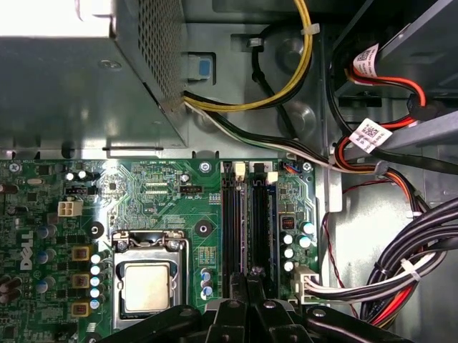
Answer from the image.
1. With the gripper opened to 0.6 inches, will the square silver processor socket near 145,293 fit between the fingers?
no
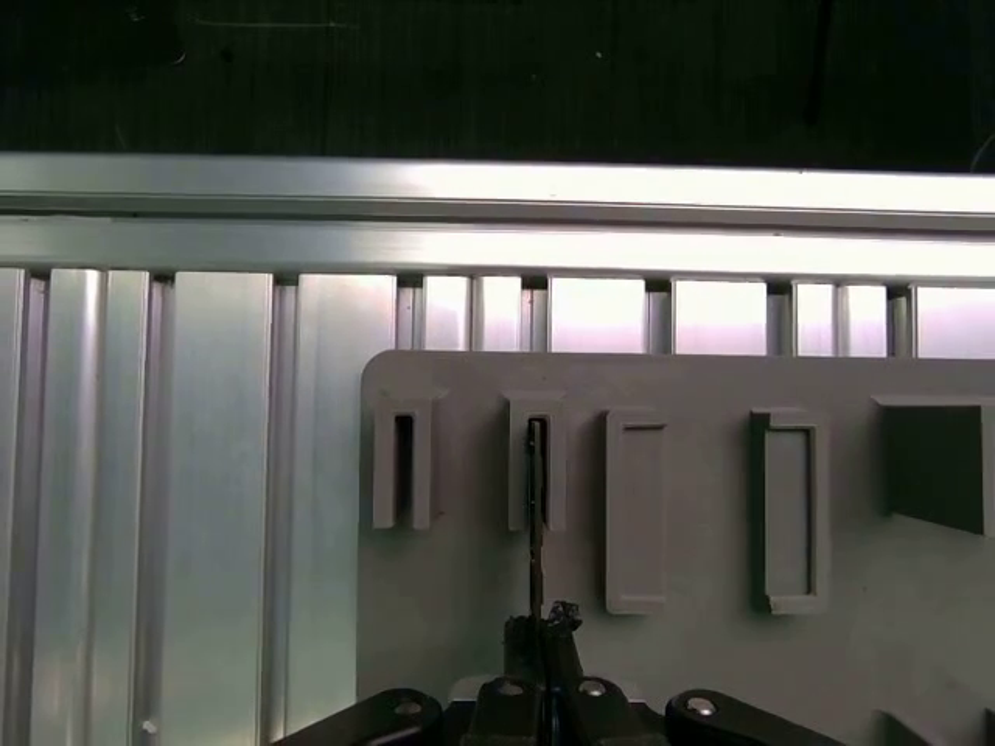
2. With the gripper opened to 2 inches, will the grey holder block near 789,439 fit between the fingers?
yes
